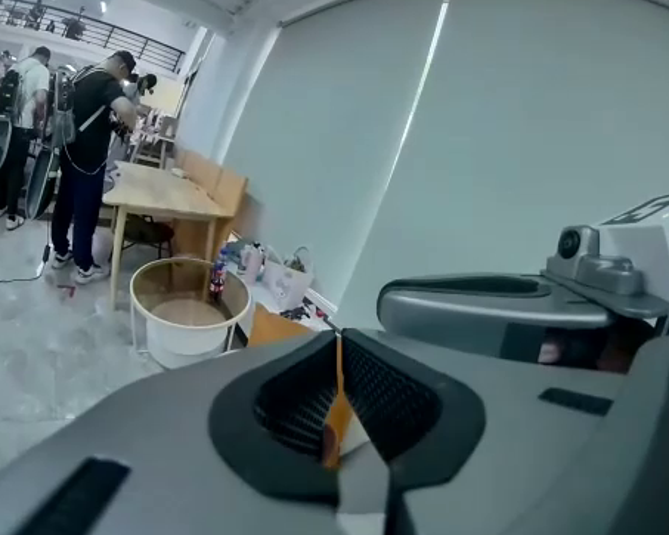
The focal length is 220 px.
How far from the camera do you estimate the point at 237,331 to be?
55.29 inches

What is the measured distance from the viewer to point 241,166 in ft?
5.40

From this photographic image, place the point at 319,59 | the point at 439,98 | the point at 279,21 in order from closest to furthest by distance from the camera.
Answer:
the point at 439,98, the point at 319,59, the point at 279,21

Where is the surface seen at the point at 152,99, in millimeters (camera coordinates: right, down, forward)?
(-3179, -2737, 2498)

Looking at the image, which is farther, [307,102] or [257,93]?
[257,93]

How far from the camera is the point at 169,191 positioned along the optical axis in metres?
1.30

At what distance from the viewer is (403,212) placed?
35.92 inches

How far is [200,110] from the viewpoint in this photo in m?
1.95

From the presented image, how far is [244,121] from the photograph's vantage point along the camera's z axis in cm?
162.3

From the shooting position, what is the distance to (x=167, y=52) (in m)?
3.04

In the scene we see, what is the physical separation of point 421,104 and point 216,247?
1542mm

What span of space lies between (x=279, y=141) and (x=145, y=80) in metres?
2.17

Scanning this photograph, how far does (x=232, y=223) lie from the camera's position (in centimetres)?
143.2

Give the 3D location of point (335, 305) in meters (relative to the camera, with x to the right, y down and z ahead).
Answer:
(0.008, 0.213, 1.265)

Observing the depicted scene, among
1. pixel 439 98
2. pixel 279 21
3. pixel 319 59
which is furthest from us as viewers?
pixel 279 21

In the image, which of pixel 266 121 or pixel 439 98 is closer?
pixel 439 98

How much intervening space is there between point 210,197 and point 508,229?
188.8cm

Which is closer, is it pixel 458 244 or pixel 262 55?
pixel 458 244

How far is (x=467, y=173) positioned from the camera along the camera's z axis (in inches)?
29.04

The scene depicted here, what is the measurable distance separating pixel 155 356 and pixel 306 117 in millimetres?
1649

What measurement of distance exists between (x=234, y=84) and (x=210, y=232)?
138.9 centimetres

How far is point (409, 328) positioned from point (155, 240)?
180.3cm

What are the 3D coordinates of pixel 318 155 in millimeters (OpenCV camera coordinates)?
(-96, -651, 1197)
